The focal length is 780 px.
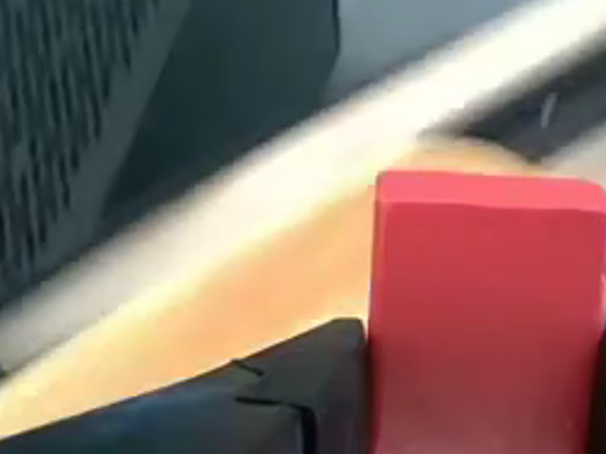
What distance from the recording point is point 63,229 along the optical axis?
526 mm

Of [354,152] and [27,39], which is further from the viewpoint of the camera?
[27,39]

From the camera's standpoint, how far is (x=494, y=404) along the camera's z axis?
9.7cm

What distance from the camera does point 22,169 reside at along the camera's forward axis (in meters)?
0.540

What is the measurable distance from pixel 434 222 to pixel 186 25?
19.99 inches

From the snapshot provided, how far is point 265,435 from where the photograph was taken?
6.4 centimetres

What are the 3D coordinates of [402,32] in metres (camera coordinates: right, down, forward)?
(0.155, -0.297, 1.178)

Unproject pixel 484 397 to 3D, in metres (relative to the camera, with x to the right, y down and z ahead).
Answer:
(0.023, 0.022, 0.097)

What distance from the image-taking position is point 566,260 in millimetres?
92

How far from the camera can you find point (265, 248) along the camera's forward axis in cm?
16.5

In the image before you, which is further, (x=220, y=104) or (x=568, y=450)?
(x=220, y=104)

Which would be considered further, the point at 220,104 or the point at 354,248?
the point at 220,104

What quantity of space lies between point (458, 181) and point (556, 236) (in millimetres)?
15

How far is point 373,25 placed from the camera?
46.74 inches

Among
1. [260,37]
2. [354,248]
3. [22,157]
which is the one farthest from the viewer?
[260,37]

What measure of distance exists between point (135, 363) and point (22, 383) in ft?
0.076

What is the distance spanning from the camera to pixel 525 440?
0.098 meters

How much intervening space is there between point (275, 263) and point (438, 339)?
7.9 cm

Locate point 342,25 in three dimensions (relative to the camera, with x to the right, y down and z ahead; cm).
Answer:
(6.4, -30.9, 119.2)

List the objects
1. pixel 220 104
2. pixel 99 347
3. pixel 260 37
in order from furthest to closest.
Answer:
pixel 260 37 > pixel 220 104 > pixel 99 347

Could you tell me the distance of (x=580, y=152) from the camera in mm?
225

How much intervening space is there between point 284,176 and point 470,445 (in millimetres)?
132

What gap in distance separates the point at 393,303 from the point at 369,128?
132 millimetres
